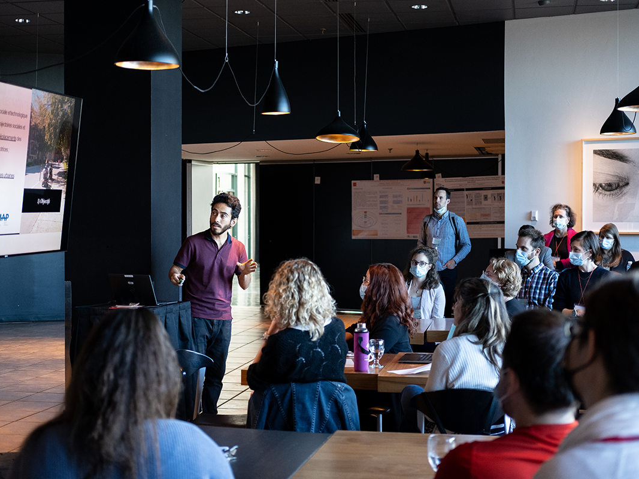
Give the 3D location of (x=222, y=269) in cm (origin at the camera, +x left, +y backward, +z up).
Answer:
(71, -471, -22)

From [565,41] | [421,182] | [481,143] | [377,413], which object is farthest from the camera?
[421,182]

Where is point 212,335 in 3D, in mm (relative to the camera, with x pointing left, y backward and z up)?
(782, -4704, -697)

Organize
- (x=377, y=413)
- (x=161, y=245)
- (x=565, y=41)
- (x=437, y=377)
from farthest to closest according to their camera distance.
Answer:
(x=565, y=41) > (x=161, y=245) > (x=377, y=413) > (x=437, y=377)

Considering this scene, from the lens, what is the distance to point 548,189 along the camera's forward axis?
7.21m

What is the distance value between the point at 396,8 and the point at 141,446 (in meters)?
6.49

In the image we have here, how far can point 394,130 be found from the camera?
795cm

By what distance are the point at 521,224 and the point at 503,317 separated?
15.8 feet

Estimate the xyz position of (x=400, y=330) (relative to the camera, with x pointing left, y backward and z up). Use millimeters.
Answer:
(-501, -3979, -566)

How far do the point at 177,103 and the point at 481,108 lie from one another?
3.92m

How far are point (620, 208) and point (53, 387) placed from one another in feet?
19.7

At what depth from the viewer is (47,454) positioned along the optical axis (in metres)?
1.28

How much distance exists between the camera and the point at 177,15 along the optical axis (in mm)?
5028

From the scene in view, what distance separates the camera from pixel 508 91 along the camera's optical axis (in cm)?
737

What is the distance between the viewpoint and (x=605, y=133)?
6178mm

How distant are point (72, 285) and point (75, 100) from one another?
1.53 m

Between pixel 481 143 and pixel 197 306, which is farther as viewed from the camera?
pixel 481 143

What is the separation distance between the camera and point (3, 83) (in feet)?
10.9

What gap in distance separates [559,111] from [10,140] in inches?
228

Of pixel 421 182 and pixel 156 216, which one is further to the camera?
pixel 421 182

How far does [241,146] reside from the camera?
916 cm

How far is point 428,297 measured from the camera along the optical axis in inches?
208

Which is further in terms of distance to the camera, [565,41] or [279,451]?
[565,41]
